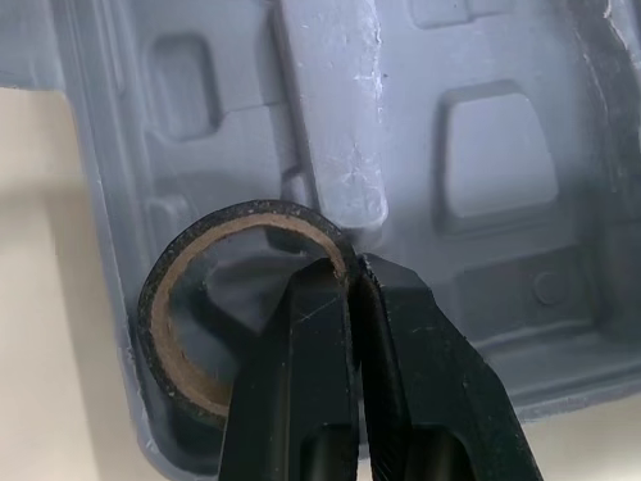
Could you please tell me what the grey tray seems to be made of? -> Moulded plastic, by the look of it.
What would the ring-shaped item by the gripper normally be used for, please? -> It looks like a roll of tape, which is normally used for sticking, sealing or wrapping things.
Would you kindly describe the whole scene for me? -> A black two-fingered gripper is reaching into a grey moulded tray and appears to be holding the edge of a black ring with a brown inner band. The tray has several recessed shapes and a raised bar, and it rests on a pale cream surface.
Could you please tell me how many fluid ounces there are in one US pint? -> 16 US fluid ounces.
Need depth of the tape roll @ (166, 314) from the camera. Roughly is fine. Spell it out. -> Four inches
